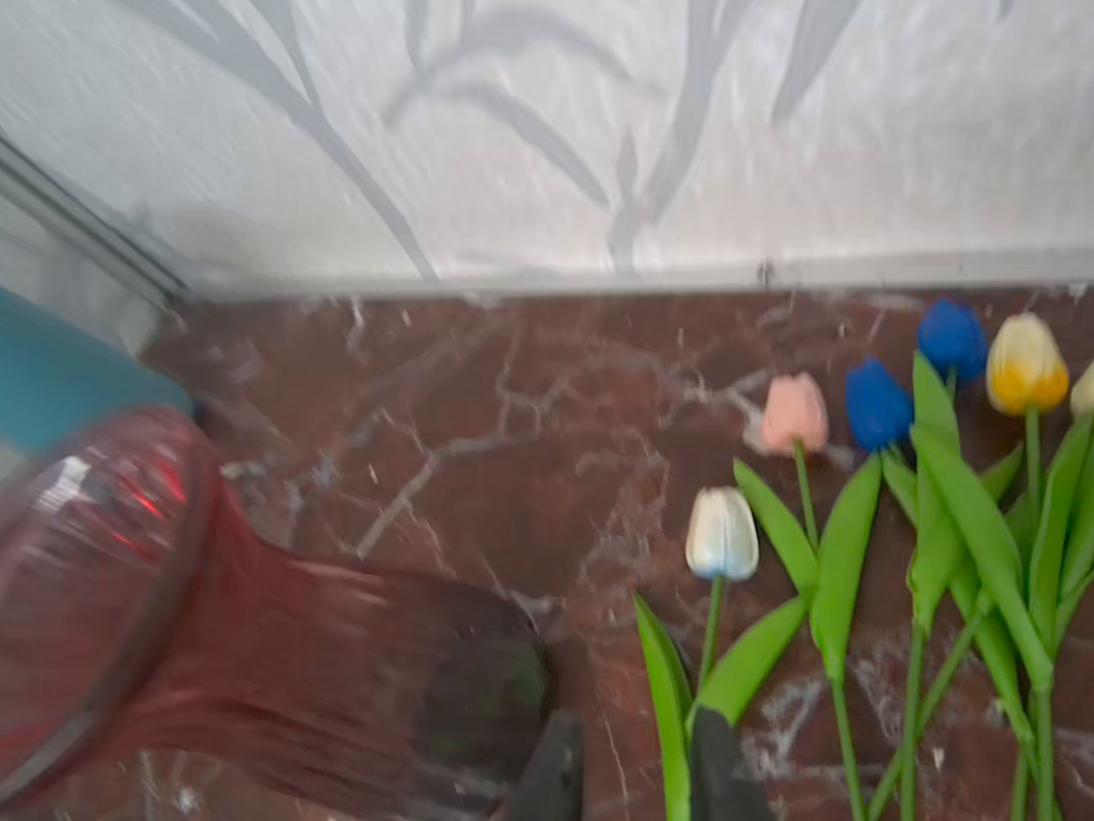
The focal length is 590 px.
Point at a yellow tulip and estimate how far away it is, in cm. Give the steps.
Pixel: (1026, 361)
Edge pixels: (1015, 315), (1032, 406)
Apparent size = sqrt((1032 - 1015)^2 + (406 - 315)^2) = 93 px
Real size ≈ 4.5 cm
Depth = focal length * real size / apparent size = 590 * 4.5 / 93 = 28.5 cm
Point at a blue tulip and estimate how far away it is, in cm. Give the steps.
Pixel: (880, 404)
Edge pixels: (860, 364), (892, 443)
Apparent size = sqrt((892 - 860)^2 + (443 - 364)^2) = 85 px
Real size ≈ 4.2 cm
Depth = focal length * real size / apparent size = 590 * 4.2 / 85 = 29.2 cm
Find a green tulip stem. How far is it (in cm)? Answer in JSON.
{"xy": [839, 695], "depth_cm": 26.5}
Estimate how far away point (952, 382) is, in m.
0.30
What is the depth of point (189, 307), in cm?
65.2
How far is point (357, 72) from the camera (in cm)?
40.3
